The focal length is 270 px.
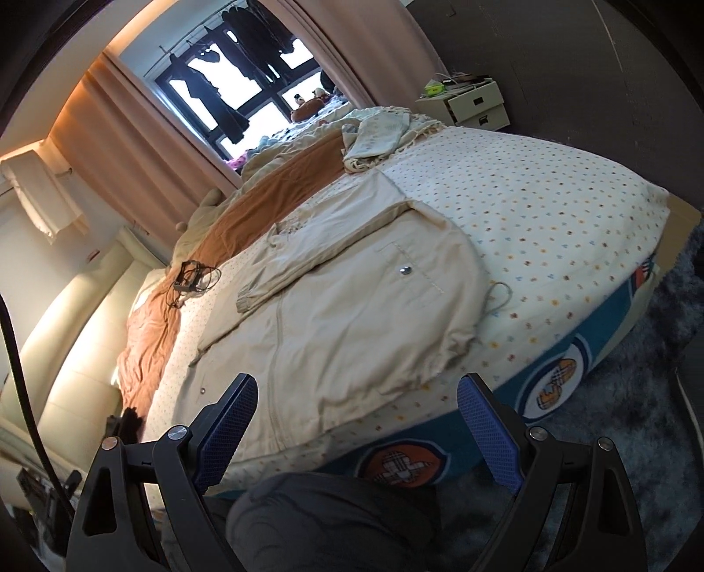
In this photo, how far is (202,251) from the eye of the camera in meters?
1.046

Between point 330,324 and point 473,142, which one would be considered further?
point 473,142

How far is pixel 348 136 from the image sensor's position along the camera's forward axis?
3.002 feet

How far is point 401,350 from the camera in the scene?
0.913 feet

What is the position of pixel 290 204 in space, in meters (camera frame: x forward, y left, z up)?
(0.999, 0.255, 0.387)

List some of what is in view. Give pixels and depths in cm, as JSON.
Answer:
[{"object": "bedside cabinet", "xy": [478, 104], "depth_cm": 111.8}]

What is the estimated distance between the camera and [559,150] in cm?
36.8

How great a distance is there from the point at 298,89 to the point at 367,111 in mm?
1437

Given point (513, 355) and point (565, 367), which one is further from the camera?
point (565, 367)

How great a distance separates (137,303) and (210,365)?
1226mm

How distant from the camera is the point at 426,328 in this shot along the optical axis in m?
0.276

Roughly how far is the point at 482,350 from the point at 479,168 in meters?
0.400

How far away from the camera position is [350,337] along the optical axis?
1.120ft

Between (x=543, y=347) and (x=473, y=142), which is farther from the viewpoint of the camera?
(x=473, y=142)

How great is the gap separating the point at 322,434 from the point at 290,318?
0.230 m

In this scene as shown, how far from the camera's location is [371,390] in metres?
0.277

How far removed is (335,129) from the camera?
3.205 feet

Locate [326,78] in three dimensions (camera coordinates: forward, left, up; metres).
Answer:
(1.559, 0.222, 1.740)
